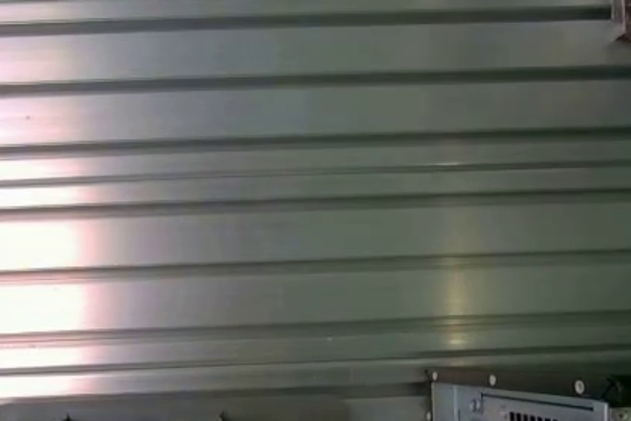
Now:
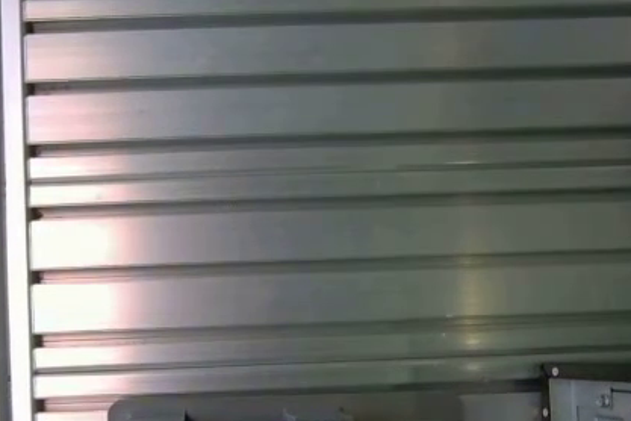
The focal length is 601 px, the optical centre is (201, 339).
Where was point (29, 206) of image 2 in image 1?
out of view
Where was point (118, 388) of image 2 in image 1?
[8, 391]
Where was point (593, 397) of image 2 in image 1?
[468, 401]
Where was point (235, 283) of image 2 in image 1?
[120, 288]
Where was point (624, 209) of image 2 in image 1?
[511, 213]
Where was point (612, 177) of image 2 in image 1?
[499, 181]
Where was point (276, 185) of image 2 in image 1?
[161, 190]
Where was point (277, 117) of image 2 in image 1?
[163, 122]
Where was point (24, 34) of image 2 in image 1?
out of view
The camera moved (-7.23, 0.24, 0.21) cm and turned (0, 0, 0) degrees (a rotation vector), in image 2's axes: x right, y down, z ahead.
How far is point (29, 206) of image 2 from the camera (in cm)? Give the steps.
Same point in image 1: out of view, so can't triangulate
Estimated depth ≈ 37.6 cm
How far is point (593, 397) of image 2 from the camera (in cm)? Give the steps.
Same point in image 1: (468, 401)
Lens distortion: small
Without the rotation = (468, 401) rotated by (0, 0, 0) degrees = (468, 401)
Disparity in x = 468 − 593 = -125 px
Pixels from centre = 468 − 201 = 267 px
Depth = (focal length × move right − pixels from centre × move ahead) / disparity = (601 × (-7.23) − 267 × 0.21) / (-125) = (-4345.23 − 56.07) / (-125) = -4401.3 / (-125) = 35.2 cm
